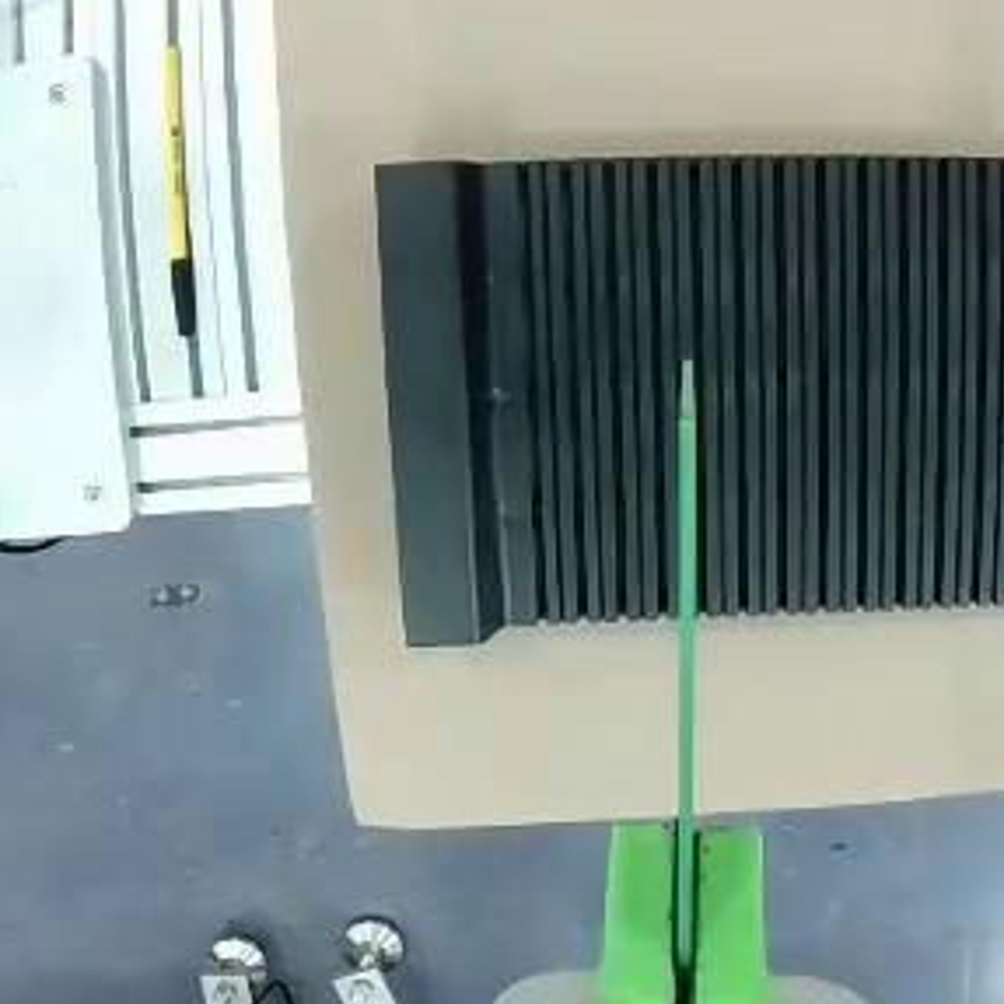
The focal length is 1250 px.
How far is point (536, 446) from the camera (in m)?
0.471
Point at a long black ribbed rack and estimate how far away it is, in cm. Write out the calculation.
Location: (998, 379)
Opposite edges: (950, 158), (965, 602)
Apparent span = √((965 − 950)² + (602 − 158)²) = 444 px
True span ≈ 17.6 cm
Depth = focal length × true span ÷ apparent span = 1250 × 17.6 ÷ 444 = 49.5 cm
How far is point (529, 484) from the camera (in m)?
0.470
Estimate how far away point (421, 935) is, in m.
1.538
